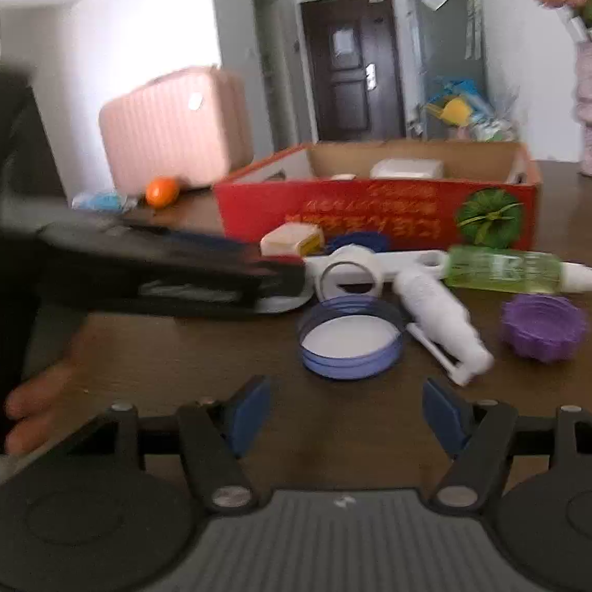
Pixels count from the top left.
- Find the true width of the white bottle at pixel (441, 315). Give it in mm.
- approx. 33 mm
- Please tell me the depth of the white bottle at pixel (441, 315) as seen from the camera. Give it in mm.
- approx. 223 mm
